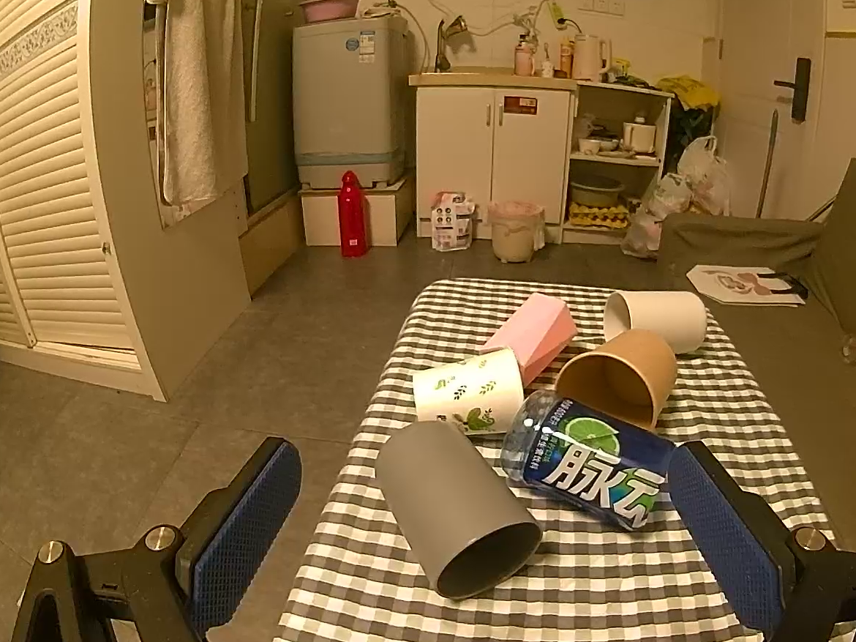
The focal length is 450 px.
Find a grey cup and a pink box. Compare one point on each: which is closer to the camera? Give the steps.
Grey cup: pixel (464, 525), depth ≈ 21.4 cm
Pink box: pixel (542, 327), depth ≈ 41.9 cm
Compare the depths: 21.4 < 41.9
Answer: grey cup
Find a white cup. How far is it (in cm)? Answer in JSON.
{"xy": [676, 314], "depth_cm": 43.8}
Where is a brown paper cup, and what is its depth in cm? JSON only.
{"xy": [623, 387], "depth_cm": 38.3}
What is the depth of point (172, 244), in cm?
106.5
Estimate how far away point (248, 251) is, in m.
1.571
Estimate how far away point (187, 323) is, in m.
1.168
